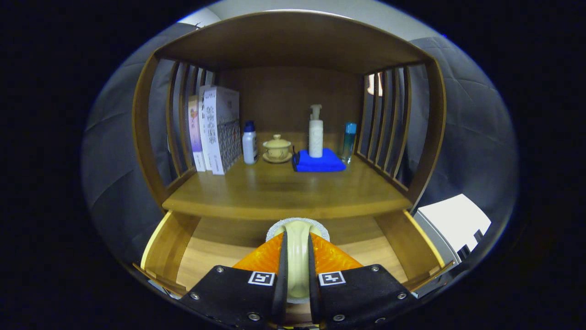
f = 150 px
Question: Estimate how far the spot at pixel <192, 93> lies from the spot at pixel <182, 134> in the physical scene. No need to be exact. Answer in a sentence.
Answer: It comes to 13 centimetres.

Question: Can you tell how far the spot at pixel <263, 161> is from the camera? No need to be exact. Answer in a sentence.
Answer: It's about 45 centimetres away.

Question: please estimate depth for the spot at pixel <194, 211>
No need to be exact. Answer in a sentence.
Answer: It's roughly 21 centimetres from the lens.

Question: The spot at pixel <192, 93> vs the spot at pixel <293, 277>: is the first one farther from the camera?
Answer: yes

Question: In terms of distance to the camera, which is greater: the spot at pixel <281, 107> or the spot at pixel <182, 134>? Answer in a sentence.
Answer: The spot at pixel <281, 107> is the farther one.

